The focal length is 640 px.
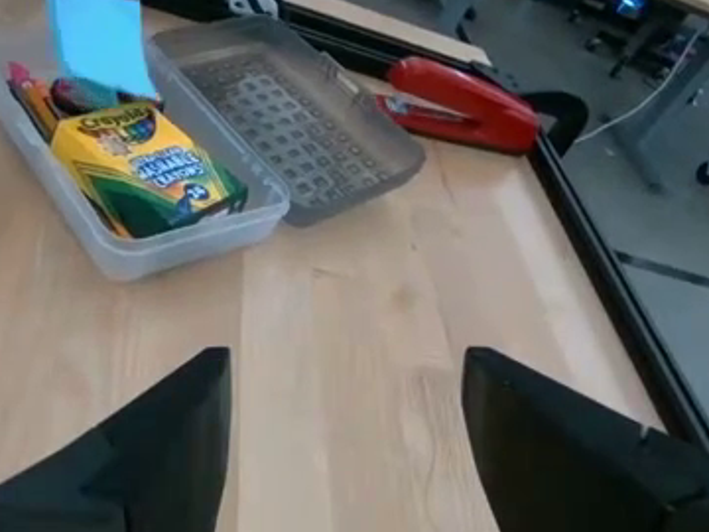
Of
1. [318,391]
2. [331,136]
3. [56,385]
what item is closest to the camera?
[56,385]

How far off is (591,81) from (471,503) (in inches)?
149.70

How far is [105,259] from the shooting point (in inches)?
12.75

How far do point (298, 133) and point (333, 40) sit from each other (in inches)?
8.20

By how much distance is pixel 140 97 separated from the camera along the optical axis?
40.1 centimetres

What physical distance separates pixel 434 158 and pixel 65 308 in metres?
0.38

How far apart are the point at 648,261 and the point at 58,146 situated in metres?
2.52

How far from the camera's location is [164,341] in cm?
33.0

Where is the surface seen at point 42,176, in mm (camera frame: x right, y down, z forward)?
(-181, -52, 349)

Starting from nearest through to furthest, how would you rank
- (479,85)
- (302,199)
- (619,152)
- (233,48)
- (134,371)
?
1. (134,371)
2. (302,199)
3. (233,48)
4. (479,85)
5. (619,152)

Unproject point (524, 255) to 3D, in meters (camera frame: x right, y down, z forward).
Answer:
(0.137, -0.009, 0.539)

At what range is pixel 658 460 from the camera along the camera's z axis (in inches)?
2.75

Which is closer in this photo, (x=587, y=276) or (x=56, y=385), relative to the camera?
(x=56, y=385)

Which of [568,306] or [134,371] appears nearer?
[134,371]

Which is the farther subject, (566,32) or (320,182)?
(566,32)

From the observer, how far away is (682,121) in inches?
152.22

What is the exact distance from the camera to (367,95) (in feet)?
1.67

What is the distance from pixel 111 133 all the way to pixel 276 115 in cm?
16.2

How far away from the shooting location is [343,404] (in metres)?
0.35

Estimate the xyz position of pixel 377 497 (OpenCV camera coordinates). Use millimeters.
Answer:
(10, 115, 321)

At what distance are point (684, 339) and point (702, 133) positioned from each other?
6.876 ft

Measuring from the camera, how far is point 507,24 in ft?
12.88

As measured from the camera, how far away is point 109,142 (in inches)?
14.11
